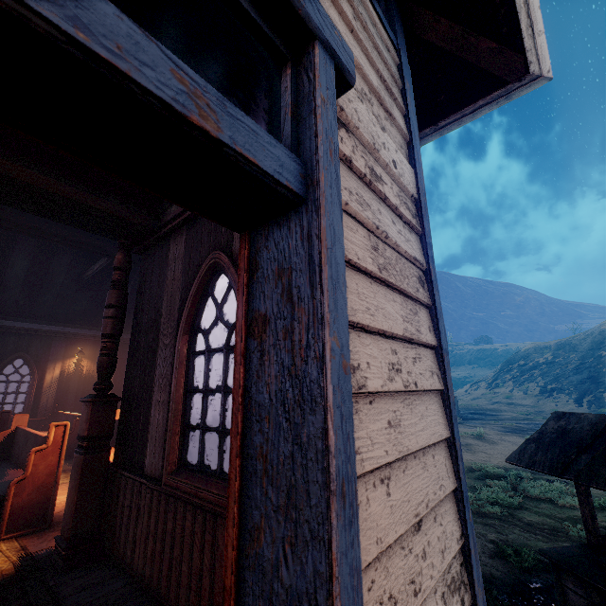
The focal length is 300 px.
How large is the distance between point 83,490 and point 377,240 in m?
4.14

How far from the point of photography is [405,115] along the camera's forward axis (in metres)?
1.96

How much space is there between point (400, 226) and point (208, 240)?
8.03 ft

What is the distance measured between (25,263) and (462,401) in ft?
128

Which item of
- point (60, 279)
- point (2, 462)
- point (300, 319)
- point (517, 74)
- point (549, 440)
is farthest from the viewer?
point (60, 279)

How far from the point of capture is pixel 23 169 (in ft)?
10.2

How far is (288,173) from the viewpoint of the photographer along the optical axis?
0.73 metres

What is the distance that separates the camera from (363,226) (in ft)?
3.89

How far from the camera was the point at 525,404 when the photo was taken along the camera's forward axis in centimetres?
2908

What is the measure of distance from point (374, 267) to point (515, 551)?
6506 mm

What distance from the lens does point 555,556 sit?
351cm

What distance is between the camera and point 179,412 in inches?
117

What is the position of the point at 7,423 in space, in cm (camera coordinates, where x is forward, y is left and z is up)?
(734, 717, -293)

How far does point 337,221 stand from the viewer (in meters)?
0.77

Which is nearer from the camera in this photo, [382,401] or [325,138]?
[325,138]

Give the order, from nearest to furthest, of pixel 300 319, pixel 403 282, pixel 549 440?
1. pixel 300 319
2. pixel 403 282
3. pixel 549 440

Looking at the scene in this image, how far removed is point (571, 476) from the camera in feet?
10.3

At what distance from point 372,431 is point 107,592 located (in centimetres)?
346

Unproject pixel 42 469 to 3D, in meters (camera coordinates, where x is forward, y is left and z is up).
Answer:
(4.04, 3.48, -2.22)

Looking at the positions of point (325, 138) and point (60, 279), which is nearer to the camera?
point (325, 138)

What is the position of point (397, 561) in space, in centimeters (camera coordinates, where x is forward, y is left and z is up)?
(92, -28, -78)

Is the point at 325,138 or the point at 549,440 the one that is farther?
the point at 549,440

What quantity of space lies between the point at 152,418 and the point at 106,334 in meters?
1.29
